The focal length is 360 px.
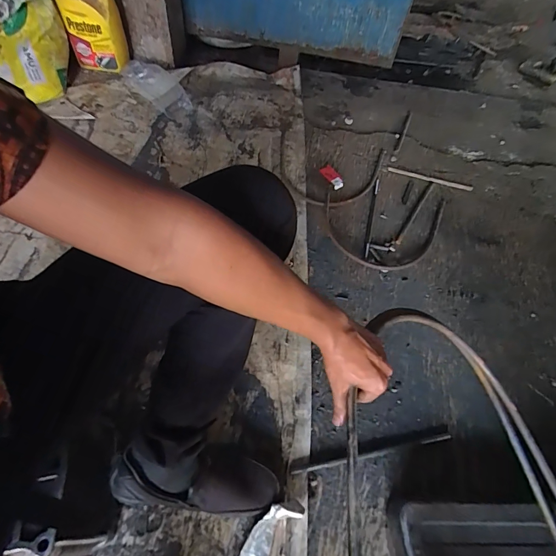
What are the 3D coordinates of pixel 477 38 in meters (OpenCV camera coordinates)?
(0.780, -0.943, 1.407)

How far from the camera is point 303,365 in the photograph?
73.1cm

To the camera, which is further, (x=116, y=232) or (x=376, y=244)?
(x=376, y=244)

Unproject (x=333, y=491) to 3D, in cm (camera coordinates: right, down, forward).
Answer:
(9.0, 35.6, 63.1)

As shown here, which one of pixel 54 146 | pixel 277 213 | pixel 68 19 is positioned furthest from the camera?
pixel 68 19

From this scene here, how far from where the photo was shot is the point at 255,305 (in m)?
0.356

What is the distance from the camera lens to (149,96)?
1.153 m

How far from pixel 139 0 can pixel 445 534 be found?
157.5 cm

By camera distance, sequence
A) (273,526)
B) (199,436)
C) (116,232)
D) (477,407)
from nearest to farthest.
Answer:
1. (116,232)
2. (199,436)
3. (273,526)
4. (477,407)

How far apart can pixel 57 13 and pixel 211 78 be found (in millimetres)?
514

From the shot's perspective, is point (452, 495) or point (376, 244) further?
point (376, 244)

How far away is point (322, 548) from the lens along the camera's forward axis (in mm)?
591

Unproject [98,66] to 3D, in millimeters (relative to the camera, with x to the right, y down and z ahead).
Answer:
(-633, -748, 1192)

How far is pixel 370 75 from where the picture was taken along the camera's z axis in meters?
1.223

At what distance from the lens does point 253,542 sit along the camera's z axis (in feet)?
1.867

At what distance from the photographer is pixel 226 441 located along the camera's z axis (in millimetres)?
650

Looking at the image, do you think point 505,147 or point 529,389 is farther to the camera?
point 505,147

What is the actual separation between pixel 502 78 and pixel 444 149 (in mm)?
516

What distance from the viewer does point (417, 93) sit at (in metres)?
1.247

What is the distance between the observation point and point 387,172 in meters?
1.028

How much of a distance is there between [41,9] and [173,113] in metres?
0.489

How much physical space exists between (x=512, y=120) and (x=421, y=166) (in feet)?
1.376

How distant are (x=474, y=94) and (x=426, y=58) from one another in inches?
9.12
